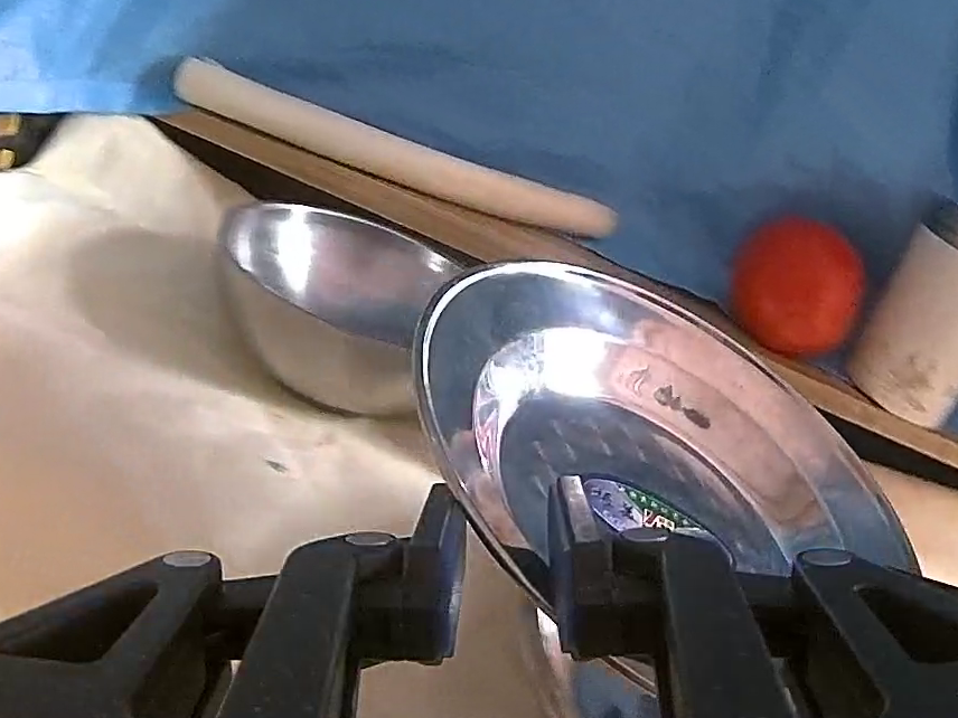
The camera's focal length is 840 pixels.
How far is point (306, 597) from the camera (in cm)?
8.5
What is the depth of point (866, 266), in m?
0.426
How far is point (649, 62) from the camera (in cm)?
43.1
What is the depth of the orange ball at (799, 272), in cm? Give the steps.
True span ≈ 7.1 cm
Opposite edges: (779, 354), (813, 220)
Span in pixels = √((813 − 779)² + (354 − 220)²) = 138 px
Distance from the camera = focal length × true span / span in pixels = 840 × 7.1 / 138 = 43.2 cm
